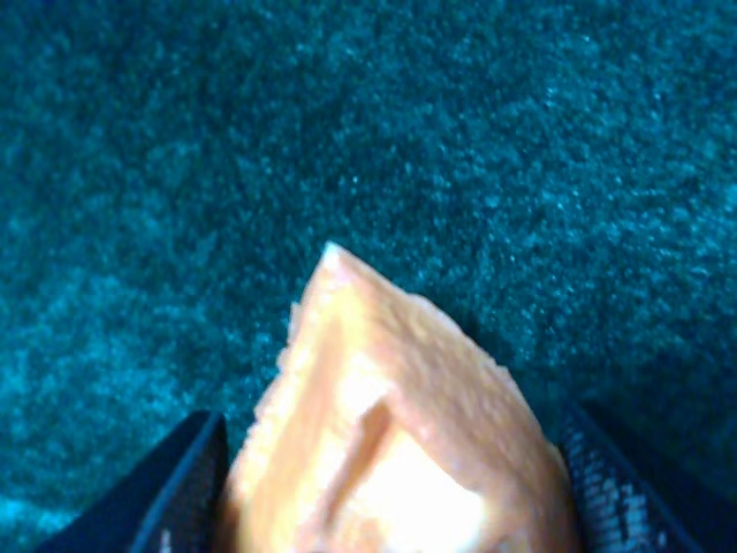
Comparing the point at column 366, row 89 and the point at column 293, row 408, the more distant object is the point at column 366, row 89.
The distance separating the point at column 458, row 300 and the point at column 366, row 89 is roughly 0.05 m.
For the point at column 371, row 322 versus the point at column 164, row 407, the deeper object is the point at column 164, row 407.
